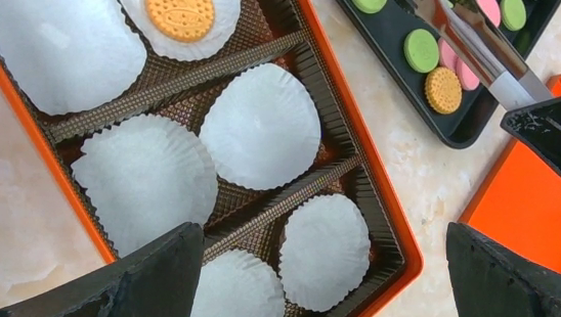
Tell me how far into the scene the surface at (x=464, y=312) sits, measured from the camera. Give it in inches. 4.8 inches.
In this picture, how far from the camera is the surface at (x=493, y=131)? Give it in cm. Roughly 49.8 centimetres from the viewpoint.
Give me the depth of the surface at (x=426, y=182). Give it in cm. It's 44.0 centimetres away.
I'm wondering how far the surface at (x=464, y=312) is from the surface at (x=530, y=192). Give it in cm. Roughly 47.3 centimetres in a straight line.
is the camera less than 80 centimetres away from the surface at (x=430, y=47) yes
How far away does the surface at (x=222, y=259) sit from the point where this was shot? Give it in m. It's about 0.324 metres away.
